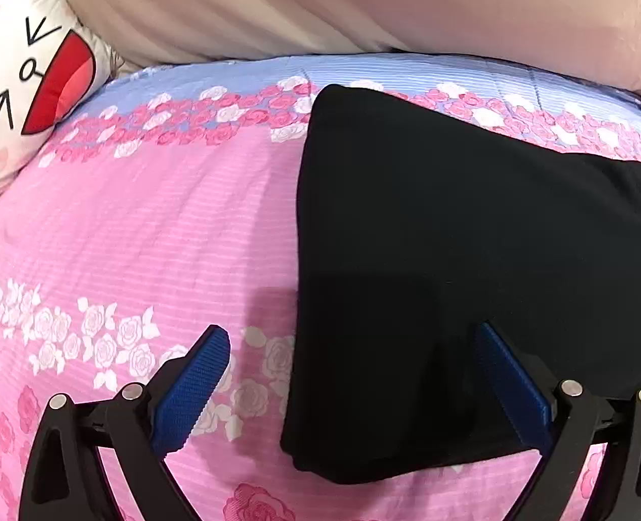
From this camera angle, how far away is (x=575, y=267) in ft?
0.401

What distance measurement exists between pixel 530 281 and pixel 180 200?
0.808 feet

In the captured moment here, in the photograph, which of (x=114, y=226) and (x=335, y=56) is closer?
(x=114, y=226)

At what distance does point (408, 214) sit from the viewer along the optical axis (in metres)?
0.146

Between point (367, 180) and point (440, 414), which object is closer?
point (440, 414)

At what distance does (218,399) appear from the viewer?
14.7 centimetres

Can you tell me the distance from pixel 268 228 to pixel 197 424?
0.431 ft

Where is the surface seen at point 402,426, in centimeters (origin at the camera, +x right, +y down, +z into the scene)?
(3.1, 6.6, 10.6)

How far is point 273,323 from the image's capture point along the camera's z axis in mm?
170

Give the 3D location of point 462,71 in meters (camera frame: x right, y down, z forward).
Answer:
(0.181, -0.243, 0.316)

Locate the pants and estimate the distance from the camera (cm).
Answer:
(478,271), 12.9 cm

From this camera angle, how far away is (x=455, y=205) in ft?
0.475

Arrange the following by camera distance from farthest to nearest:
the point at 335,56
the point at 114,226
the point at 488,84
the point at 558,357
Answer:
the point at 335,56
the point at 488,84
the point at 114,226
the point at 558,357

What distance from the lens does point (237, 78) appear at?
35.1 cm

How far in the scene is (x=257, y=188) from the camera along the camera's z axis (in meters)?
0.228

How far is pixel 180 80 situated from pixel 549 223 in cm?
48.0

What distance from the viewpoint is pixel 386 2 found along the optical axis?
0.253 meters

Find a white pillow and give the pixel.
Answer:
(24,94)

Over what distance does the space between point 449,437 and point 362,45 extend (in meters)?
0.429
